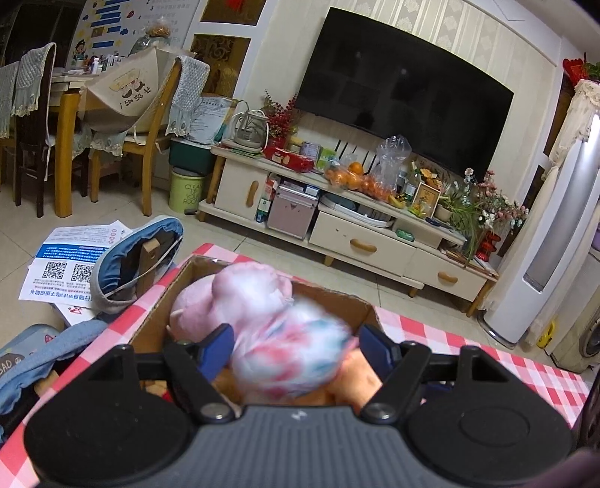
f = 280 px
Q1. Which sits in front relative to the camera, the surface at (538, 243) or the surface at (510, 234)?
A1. surface at (538, 243)

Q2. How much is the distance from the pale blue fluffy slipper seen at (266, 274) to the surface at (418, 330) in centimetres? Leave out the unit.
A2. no pale blue fluffy slipper visible

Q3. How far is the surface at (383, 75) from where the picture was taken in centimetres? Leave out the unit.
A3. 113.7

